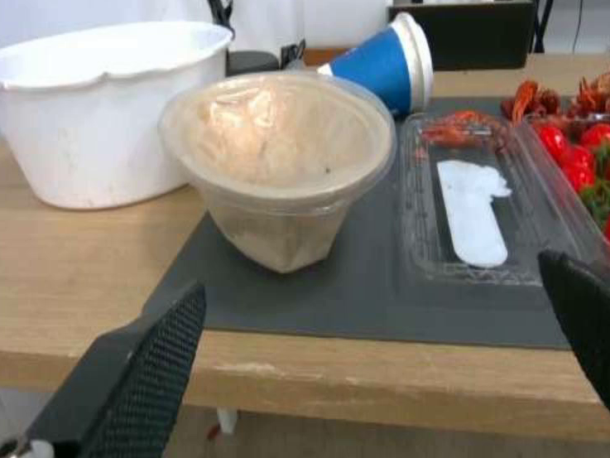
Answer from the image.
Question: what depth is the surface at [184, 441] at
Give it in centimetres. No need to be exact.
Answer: 115

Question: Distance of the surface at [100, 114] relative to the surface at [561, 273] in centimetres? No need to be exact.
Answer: 34

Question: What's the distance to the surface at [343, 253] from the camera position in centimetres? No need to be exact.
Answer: 29

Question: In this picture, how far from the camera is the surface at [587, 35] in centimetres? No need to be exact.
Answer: 245

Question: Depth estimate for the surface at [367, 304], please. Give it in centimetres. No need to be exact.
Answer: 25

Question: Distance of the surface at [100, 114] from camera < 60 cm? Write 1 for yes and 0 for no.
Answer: 1

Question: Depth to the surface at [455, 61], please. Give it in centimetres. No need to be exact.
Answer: 65

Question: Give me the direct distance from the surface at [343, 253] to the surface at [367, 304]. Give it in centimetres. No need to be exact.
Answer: 5

